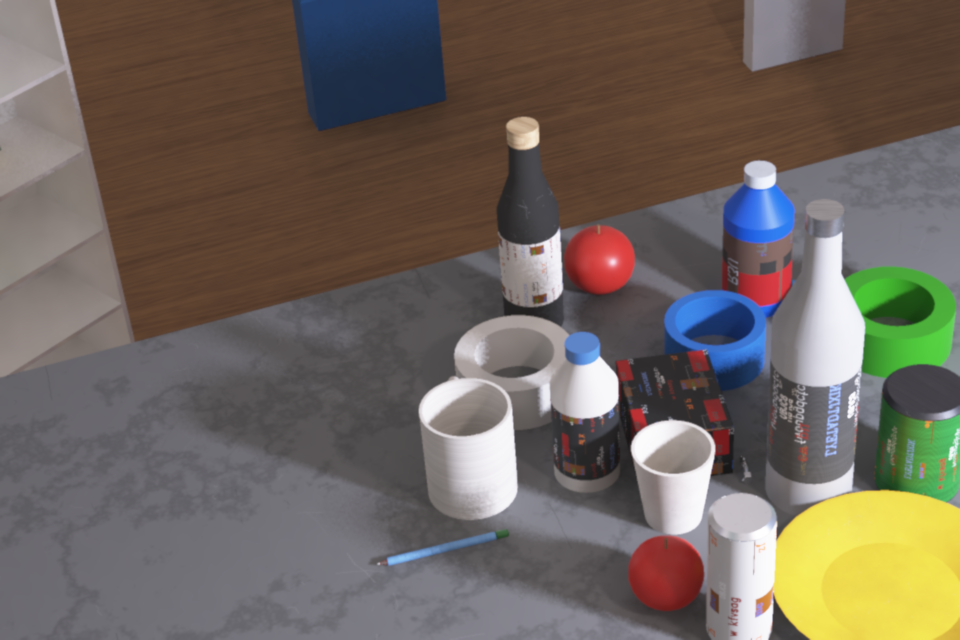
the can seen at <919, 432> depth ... 1.53 m.
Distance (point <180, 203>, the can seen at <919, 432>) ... 2.46 m.
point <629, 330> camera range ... 1.82 m.
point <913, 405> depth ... 1.53 m.
